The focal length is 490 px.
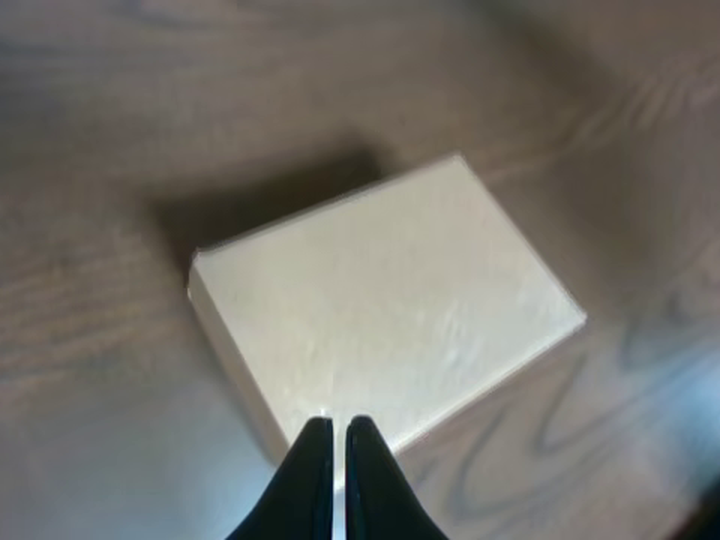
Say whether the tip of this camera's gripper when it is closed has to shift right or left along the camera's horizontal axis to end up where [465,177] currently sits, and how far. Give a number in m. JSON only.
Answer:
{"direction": "right", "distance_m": 0.077}

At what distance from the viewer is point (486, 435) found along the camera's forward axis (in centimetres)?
41.7

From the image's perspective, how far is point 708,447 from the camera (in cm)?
52.1

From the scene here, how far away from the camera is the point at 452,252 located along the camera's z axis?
0.316 metres

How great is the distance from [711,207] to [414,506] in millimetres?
705

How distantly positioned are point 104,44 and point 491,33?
1.254 ft

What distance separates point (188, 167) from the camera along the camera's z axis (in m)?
0.363

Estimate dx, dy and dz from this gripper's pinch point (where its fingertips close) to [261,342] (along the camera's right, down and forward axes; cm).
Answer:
(-4.7, 0.4, 16.0)

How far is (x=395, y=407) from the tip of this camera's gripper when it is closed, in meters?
0.189

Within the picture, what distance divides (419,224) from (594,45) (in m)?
0.441

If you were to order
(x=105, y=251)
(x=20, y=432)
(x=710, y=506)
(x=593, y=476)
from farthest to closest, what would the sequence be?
(x=710, y=506), (x=593, y=476), (x=105, y=251), (x=20, y=432)

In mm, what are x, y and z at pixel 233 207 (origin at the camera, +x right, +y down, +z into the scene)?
(-98, -48, 371)

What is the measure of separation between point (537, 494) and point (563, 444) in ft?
0.170

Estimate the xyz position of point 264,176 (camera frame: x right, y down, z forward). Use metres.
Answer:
(-0.077, -0.075, 0.387)

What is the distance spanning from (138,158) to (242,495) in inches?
9.92

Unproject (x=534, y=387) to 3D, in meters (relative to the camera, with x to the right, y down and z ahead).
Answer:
(0.157, 0.107, 0.448)

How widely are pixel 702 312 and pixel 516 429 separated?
297 mm

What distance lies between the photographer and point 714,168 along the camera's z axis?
0.634 m

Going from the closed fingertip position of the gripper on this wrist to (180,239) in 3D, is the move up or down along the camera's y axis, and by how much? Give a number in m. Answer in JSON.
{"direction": "up", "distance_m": 0.056}

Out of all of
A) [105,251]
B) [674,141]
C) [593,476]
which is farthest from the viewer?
[674,141]

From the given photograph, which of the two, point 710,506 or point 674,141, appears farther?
point 674,141

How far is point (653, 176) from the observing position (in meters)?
0.581

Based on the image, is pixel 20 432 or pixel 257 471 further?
pixel 257 471

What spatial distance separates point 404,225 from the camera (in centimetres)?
30.6

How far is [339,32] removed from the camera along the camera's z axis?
0.446m

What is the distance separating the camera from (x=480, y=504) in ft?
1.315

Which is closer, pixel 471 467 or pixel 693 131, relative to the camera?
pixel 471 467
